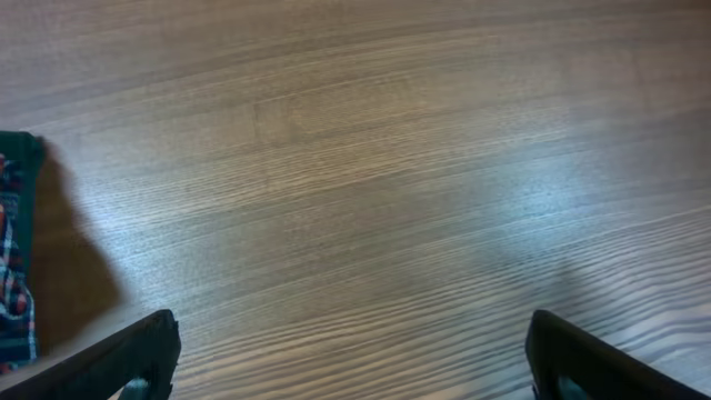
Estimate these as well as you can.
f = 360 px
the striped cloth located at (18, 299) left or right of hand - Left.
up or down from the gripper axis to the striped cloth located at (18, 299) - Down.
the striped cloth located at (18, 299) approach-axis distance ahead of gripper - 15.0 cm.
